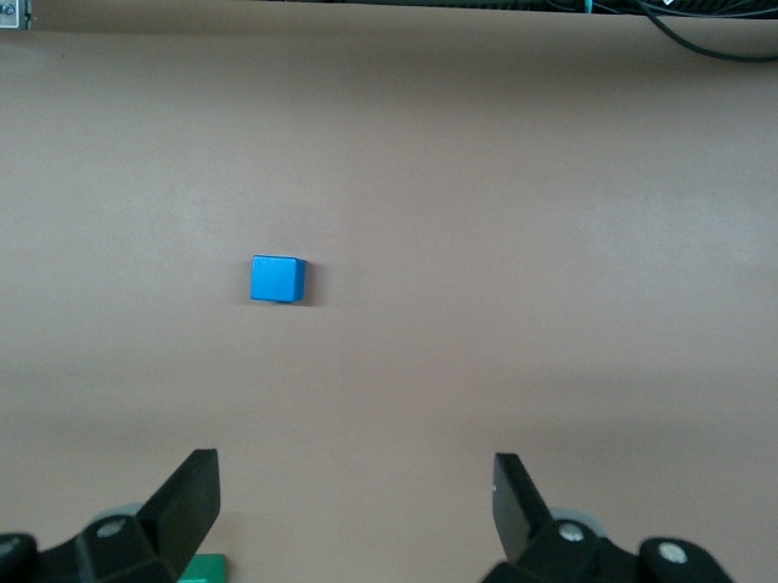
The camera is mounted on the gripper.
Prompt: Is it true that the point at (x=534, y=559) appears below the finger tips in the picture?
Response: yes

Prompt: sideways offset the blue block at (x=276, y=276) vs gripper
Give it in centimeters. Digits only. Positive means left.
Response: 11.3

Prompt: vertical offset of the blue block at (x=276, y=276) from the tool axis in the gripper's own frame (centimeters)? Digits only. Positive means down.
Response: -3.7

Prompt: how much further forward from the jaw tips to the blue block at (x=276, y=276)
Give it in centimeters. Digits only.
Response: 36.1

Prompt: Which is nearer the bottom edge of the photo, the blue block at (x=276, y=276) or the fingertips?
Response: the fingertips

